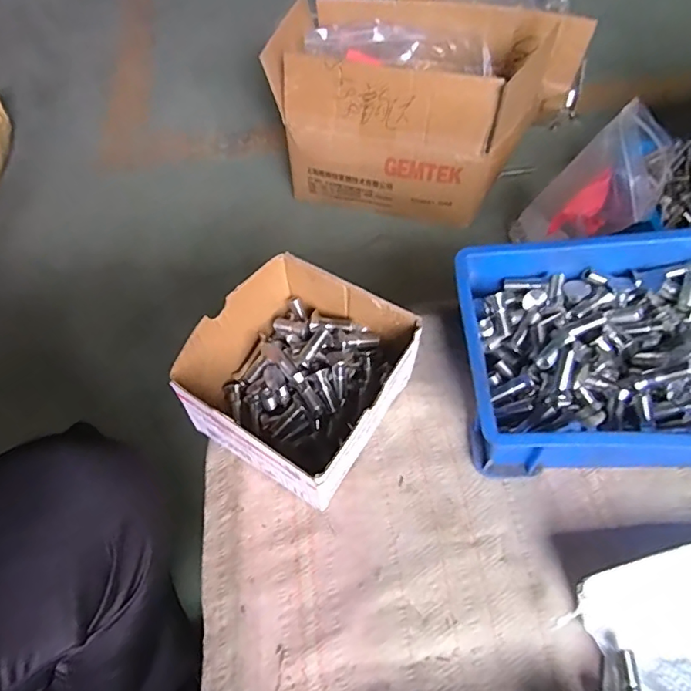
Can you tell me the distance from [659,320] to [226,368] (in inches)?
13.25

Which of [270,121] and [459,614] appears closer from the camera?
[459,614]

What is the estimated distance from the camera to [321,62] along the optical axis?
829 millimetres

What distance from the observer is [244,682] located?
33.1 centimetres

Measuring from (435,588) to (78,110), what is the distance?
5.033 ft

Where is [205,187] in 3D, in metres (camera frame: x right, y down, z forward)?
(-0.297, -0.334, 1.103)

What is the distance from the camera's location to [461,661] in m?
0.345

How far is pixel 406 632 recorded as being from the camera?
350 mm

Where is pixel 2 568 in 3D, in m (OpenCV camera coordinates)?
(-0.201, 0.131, 0.293)

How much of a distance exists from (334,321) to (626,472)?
0.818 ft

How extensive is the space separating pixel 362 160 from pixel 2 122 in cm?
87.5

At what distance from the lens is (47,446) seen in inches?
13.01

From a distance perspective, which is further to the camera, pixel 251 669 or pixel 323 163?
pixel 323 163

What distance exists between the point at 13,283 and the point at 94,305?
17.4cm

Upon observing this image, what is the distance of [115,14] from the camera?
1611 mm

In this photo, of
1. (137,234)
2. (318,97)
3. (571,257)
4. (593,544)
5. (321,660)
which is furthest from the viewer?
(137,234)

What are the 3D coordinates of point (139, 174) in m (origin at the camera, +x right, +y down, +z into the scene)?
(-0.451, -0.374, 1.137)

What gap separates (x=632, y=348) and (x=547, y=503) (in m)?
0.132

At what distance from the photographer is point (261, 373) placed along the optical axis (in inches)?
16.65

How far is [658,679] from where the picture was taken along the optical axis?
0.334 m

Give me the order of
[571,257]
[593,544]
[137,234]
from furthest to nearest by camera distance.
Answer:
1. [137,234]
2. [571,257]
3. [593,544]

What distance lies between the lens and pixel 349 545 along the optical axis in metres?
0.379

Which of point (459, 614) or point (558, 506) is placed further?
point (558, 506)
